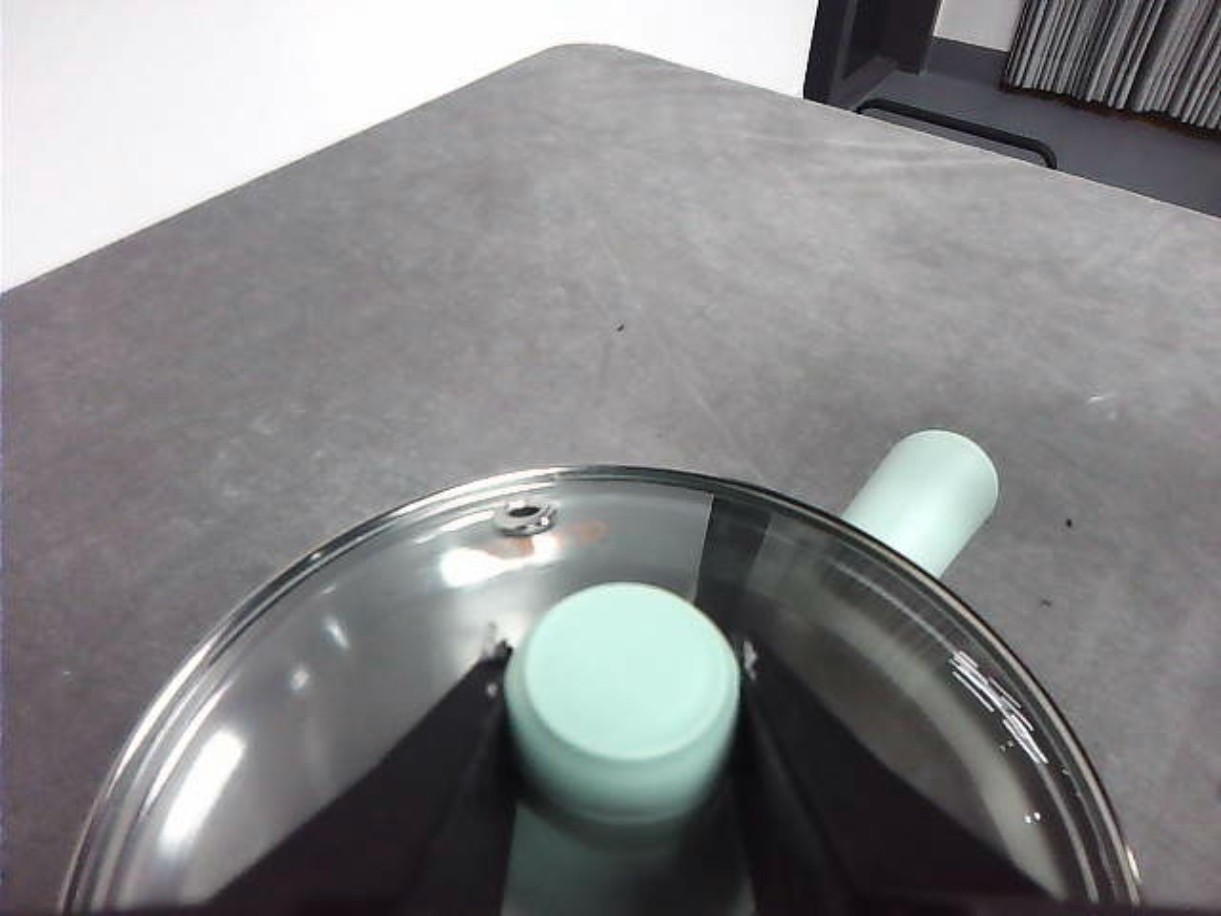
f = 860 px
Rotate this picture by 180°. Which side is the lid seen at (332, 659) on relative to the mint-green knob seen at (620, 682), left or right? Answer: right
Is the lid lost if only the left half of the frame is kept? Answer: no
